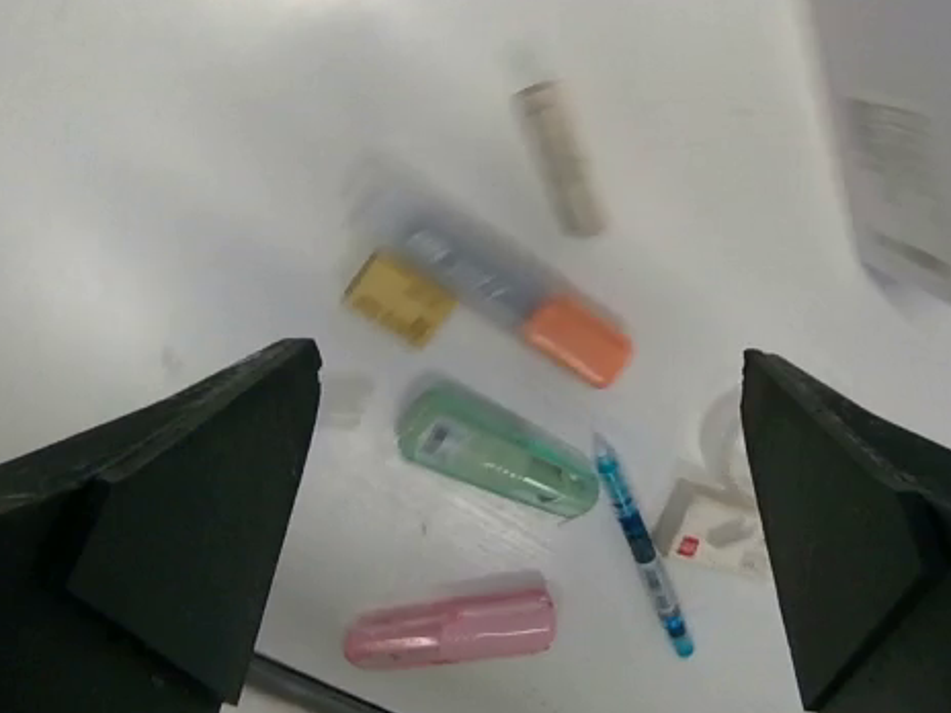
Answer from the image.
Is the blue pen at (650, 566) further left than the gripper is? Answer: Nope.
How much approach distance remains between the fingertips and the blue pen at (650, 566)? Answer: Around 4.0 cm.
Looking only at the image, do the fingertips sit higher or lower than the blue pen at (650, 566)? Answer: Higher.
